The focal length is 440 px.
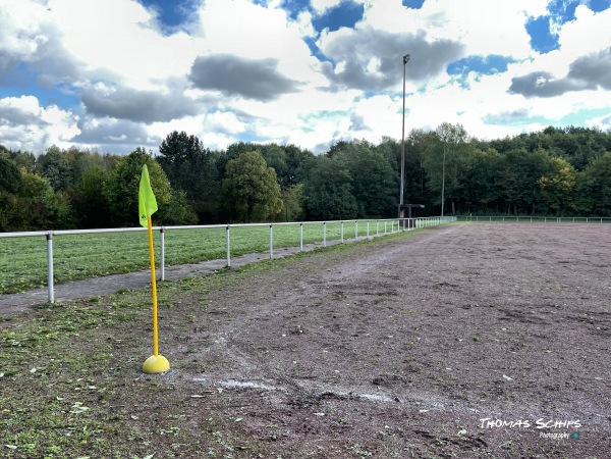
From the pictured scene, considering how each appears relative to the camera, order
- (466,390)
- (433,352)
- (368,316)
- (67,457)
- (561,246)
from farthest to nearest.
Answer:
(561,246), (368,316), (433,352), (466,390), (67,457)

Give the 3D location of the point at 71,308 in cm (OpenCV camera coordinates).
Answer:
(-346, 117, 659)

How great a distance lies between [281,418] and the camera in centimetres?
310

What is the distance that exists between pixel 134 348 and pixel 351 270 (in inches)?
276

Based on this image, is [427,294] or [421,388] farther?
[427,294]

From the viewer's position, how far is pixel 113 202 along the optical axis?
55688 millimetres

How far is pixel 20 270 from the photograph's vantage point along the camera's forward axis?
414 inches

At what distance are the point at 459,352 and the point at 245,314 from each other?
2977mm

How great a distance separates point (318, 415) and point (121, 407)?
1426 millimetres

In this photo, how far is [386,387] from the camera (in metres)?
3.65

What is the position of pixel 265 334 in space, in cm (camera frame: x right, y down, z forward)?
(-48, 124, 527)

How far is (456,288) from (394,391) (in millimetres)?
5368

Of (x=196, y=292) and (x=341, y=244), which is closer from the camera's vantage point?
(x=196, y=292)

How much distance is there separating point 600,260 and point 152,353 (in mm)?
13598

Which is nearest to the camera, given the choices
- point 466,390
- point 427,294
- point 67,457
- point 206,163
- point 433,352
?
point 67,457

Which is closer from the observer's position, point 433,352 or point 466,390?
point 466,390

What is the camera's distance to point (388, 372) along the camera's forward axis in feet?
13.1

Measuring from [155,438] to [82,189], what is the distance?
63.0 metres

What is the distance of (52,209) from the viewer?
4784cm

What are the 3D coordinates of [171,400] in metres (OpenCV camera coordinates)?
(-1.02, 1.29, 3.37)

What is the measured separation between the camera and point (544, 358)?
439 cm

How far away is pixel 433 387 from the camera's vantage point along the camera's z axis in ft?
12.0

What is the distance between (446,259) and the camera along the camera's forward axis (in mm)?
13547
